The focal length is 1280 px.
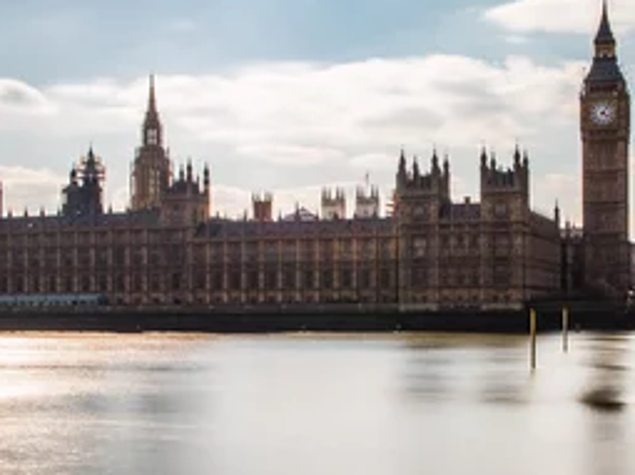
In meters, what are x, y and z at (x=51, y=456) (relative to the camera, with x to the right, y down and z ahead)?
(-6.20, 5.11, 30.38)

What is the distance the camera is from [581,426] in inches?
1315

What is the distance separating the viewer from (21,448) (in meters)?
31.8

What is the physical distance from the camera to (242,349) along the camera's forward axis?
80128 mm

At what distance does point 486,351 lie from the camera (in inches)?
2895

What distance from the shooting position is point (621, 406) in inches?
1505

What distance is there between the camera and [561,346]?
76870 millimetres

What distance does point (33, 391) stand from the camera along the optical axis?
48.6 metres

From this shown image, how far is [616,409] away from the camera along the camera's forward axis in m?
37.6

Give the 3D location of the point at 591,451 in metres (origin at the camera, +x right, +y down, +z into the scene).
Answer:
(6.21, 4.86, 28.76)

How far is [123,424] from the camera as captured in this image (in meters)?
37.2

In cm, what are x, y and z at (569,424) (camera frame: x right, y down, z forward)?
(675, 501, 3406)
